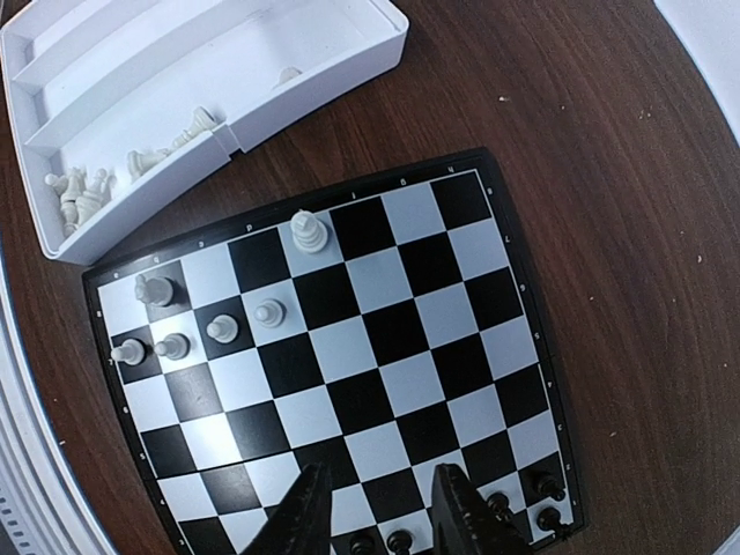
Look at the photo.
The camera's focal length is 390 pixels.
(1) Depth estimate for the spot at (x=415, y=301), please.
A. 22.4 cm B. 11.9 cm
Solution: A
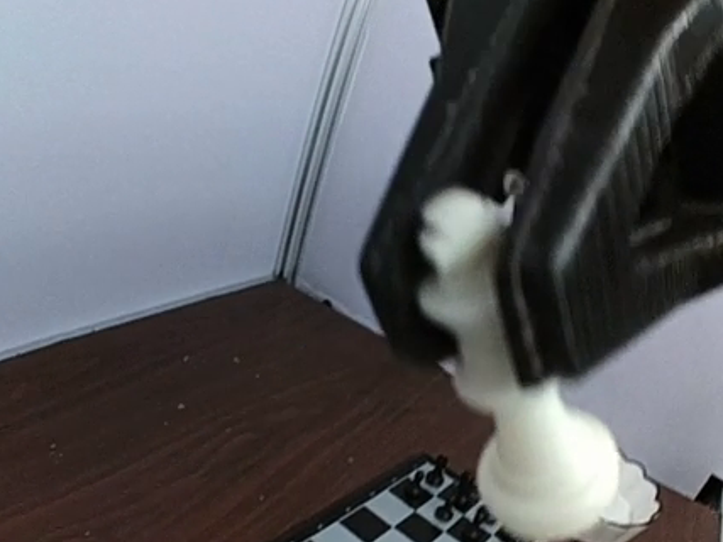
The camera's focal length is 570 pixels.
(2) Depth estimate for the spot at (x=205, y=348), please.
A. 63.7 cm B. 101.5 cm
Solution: A
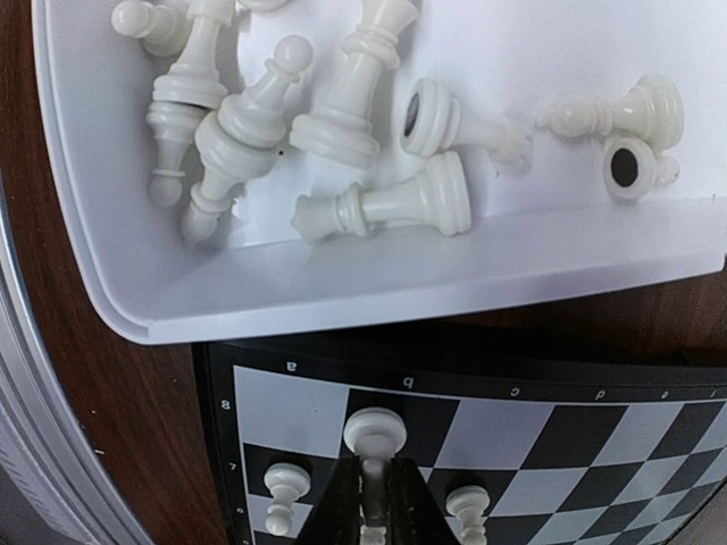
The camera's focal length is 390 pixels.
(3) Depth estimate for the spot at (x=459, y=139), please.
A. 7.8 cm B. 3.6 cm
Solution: A
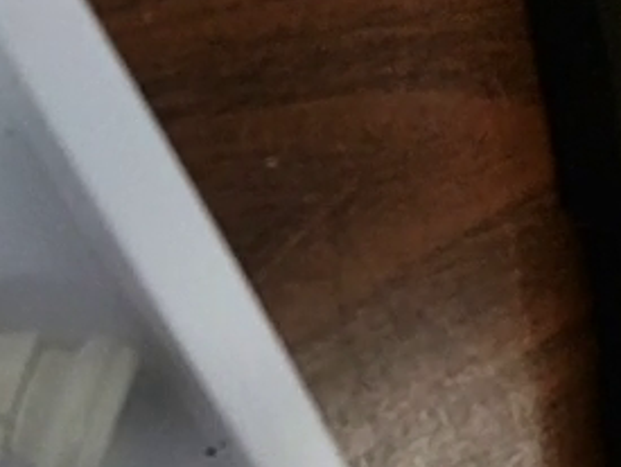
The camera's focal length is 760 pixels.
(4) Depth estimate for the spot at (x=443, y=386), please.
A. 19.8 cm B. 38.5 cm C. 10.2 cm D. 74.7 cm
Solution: C
